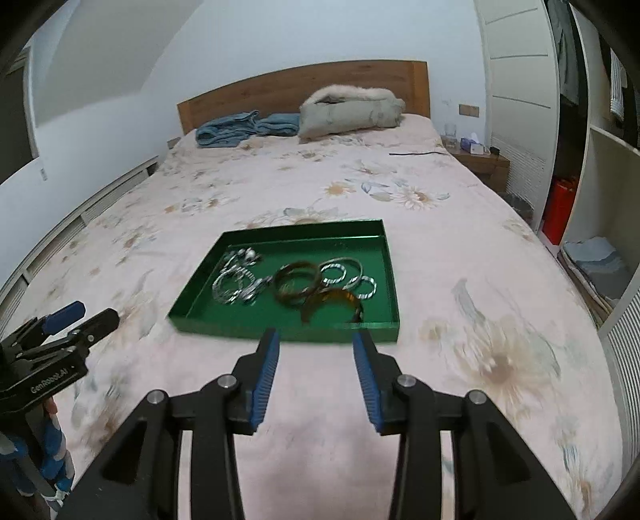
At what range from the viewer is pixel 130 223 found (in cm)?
72.1

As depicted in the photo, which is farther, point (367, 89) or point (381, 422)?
point (367, 89)

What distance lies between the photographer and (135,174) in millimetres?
1574

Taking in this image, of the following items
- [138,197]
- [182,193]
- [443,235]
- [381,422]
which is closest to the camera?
[381,422]

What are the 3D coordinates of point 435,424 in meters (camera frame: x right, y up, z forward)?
(0.034, -0.045, 0.054)

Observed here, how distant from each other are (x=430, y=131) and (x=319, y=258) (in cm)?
106.0

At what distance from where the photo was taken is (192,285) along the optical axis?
0.351 meters

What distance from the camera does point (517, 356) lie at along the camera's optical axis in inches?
7.64

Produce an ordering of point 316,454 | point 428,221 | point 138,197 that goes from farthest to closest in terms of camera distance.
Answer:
point 138,197
point 428,221
point 316,454

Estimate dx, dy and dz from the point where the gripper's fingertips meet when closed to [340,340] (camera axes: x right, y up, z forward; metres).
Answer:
(0.024, -0.041, 0.130)

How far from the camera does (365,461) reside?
0.532 ft

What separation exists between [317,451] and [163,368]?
0.724 feet

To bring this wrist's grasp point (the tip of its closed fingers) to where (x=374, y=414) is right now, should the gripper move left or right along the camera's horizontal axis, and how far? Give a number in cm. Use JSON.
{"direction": "right", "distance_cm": 1.8}

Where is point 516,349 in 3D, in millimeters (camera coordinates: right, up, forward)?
(228, -92, 200)

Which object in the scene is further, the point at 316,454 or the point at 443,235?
the point at 443,235

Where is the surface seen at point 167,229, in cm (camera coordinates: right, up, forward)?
(-41.2, 10.9, 58.4)

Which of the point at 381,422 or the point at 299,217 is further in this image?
the point at 299,217

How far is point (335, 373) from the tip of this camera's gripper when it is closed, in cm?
13.0

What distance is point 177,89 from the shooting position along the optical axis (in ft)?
4.411

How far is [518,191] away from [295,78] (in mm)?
1571

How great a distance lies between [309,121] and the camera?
1053 mm

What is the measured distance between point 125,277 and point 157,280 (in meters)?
0.132

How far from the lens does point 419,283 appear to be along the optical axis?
0.311 m

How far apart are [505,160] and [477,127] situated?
41.9 cm

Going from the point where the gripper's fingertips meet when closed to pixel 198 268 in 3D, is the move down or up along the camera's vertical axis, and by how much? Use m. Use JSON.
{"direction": "up", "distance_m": 0.037}

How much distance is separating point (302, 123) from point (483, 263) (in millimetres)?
1122

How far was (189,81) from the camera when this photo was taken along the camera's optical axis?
130.4cm
